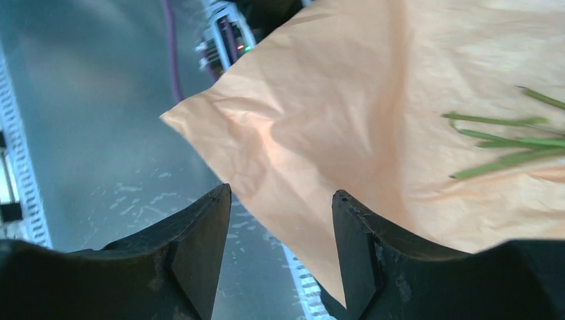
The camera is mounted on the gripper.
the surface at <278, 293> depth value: 34.1 centimetres
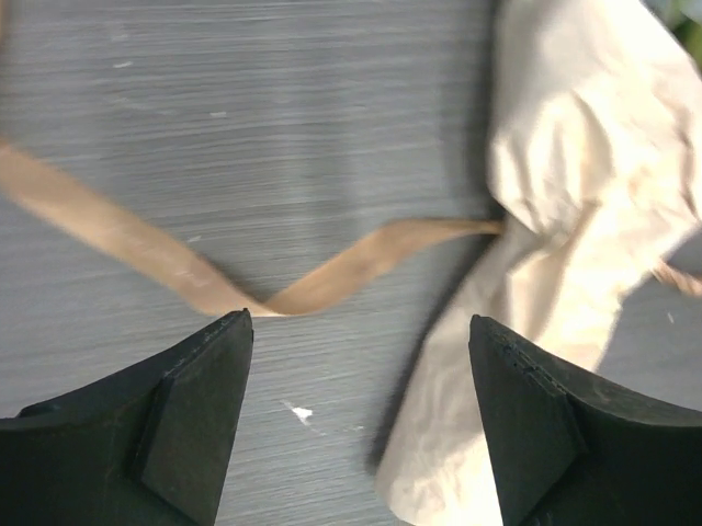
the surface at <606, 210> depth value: 24.8 centimetres
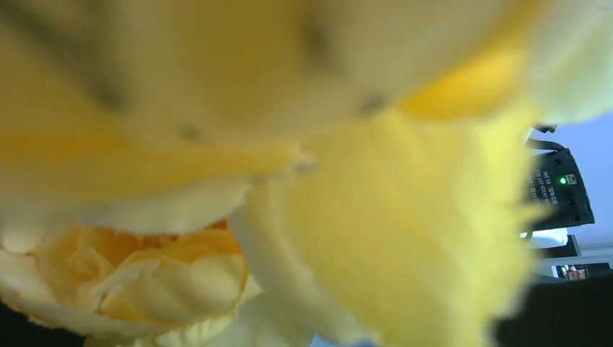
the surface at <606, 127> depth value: 62.3 centimetres
